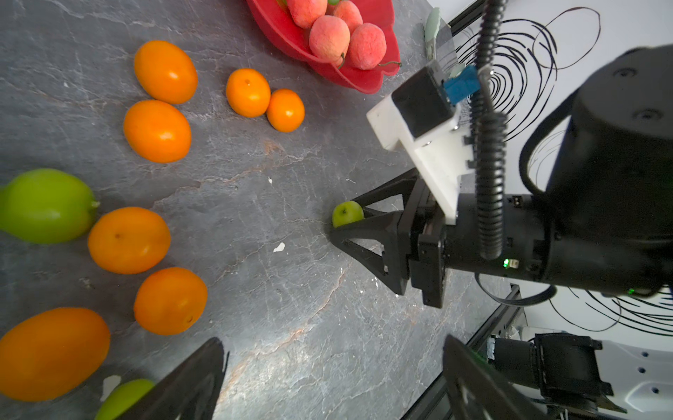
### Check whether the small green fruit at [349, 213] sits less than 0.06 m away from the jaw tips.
No.

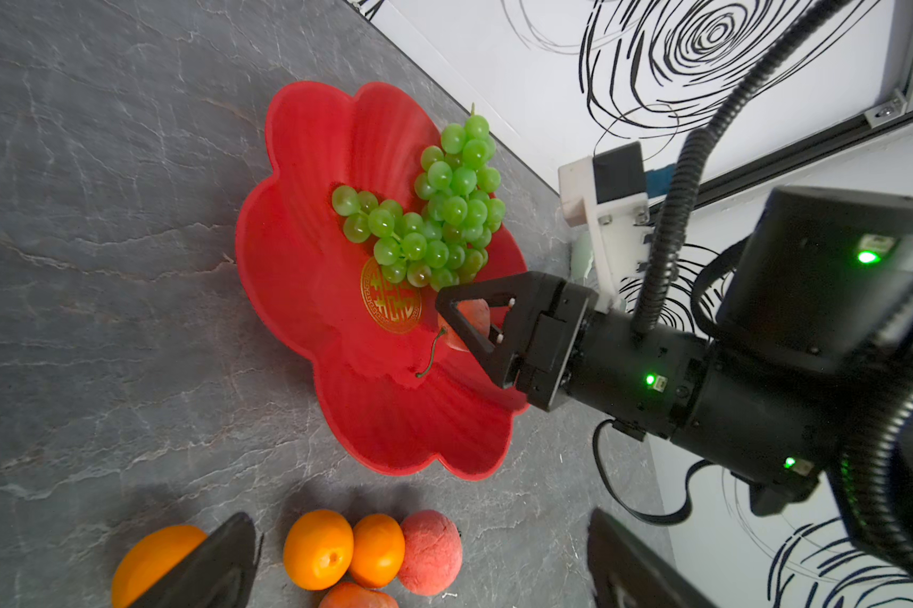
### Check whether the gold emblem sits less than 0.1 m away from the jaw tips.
No.

